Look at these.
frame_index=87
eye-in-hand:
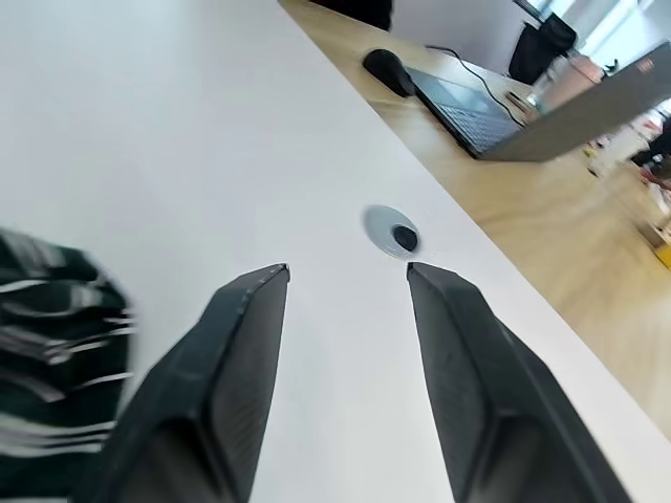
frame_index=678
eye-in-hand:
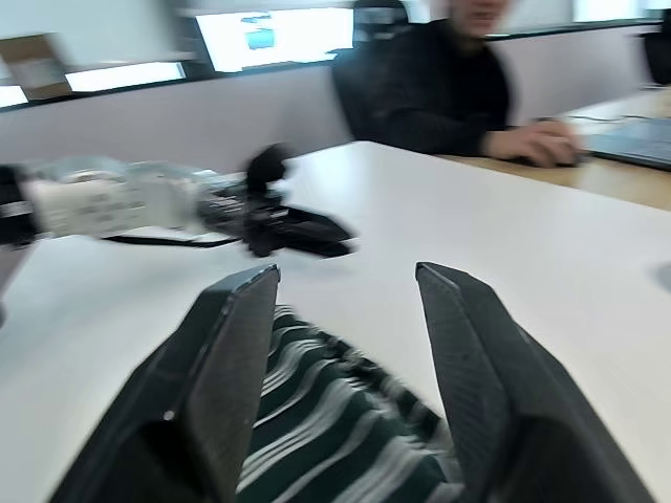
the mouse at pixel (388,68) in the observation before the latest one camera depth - 488 millimetres
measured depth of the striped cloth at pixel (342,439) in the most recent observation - 177 millimetres
